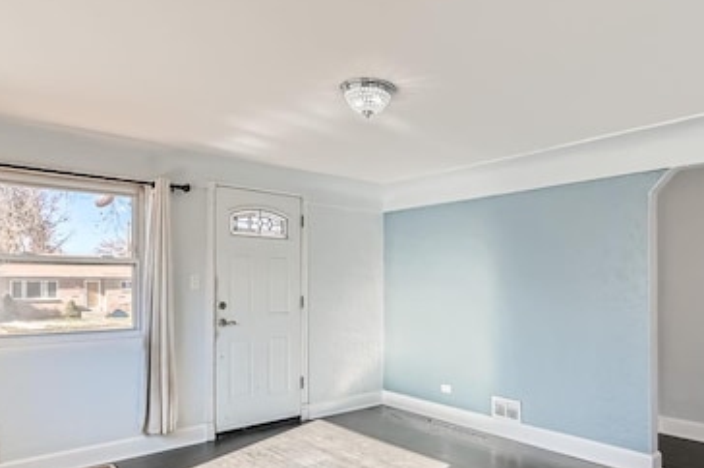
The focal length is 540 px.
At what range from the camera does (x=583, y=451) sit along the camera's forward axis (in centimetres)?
374

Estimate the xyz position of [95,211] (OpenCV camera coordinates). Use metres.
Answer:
(-1.83, -0.14, 4.18)

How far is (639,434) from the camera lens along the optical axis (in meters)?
3.44

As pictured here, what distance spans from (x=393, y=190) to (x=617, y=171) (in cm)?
239

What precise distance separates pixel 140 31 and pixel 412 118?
1.58 m

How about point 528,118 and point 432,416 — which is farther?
point 432,416

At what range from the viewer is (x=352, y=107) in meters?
2.92

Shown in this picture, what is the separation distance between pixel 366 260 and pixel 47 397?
119 inches

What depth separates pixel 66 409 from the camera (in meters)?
3.87

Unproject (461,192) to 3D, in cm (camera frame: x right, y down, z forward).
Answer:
(104, -37, 494)

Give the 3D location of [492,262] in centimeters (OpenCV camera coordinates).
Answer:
(126, 26, 463)

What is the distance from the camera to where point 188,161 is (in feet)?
14.8

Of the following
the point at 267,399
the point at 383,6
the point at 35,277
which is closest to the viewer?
the point at 383,6

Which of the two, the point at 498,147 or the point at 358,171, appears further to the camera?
the point at 358,171

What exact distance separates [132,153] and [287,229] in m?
1.44

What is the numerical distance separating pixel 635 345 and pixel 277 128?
2.90 m

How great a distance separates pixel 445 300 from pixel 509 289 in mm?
752

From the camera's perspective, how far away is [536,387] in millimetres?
4141

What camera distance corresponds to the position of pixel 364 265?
18.6 ft

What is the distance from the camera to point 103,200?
13.8 feet

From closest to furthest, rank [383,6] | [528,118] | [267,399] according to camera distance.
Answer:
1. [383,6]
2. [528,118]
3. [267,399]

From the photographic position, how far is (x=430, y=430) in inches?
180
